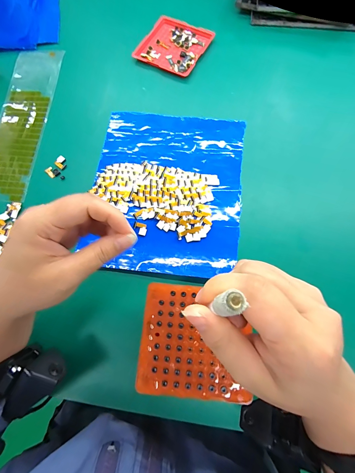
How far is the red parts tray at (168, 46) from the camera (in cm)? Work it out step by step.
Edges: (132, 56), (214, 33)
Physical span ≈ 13.8 cm
Span in the image = sqrt((214 - 132)^2 + (56 - 33)^2) = 85 px
Focal length ≈ 240 px
Distance = focal length * physical span / span in the image = 240 * 13.8 / 85 = 39.0 cm
